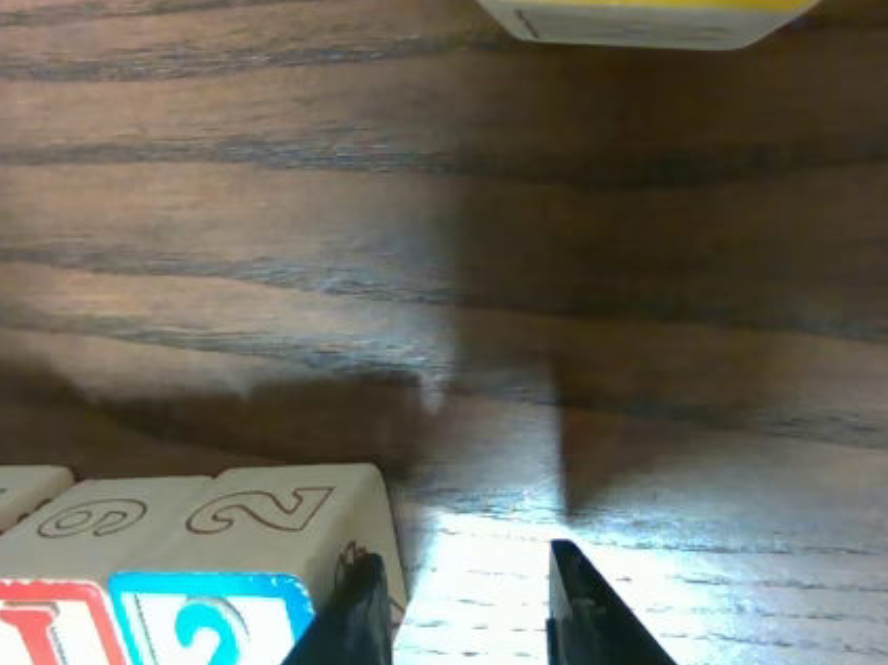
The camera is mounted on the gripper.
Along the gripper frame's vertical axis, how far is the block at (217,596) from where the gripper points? 0.7 centimeters up.
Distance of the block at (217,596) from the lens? About 8.8 centimeters.
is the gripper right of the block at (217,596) Yes.
